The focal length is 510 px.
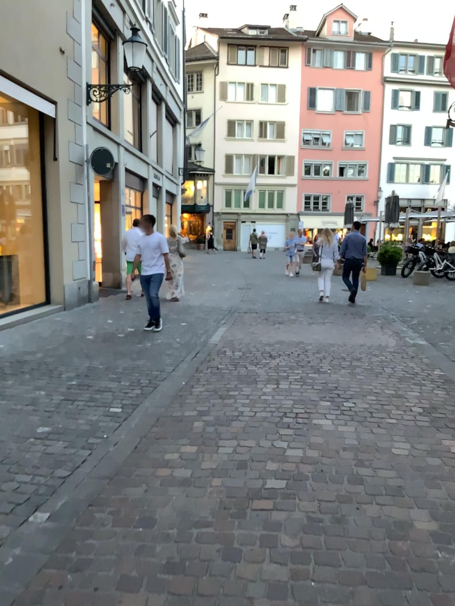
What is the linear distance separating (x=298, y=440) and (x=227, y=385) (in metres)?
1.39

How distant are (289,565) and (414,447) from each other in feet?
5.03

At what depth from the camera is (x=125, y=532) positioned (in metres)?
2.33

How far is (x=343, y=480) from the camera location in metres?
2.81

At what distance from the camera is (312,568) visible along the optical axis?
6.74 feet

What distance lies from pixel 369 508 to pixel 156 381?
8.88 ft

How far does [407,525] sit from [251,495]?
770 mm

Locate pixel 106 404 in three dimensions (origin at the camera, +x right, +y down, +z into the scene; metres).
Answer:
(-0.98, 0.89, 4.14)

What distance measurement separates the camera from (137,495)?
8.81 feet

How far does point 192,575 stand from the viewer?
204cm

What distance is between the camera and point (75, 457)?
3184mm

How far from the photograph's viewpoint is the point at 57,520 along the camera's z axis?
2.46 m

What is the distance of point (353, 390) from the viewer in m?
4.48

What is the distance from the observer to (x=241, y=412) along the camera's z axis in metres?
3.96

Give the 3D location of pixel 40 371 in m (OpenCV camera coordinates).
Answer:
(-1.83, 0.74, 4.97)

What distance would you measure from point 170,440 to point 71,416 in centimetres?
91

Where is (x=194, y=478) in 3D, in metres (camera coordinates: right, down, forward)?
(-0.18, 1.02, 2.86)
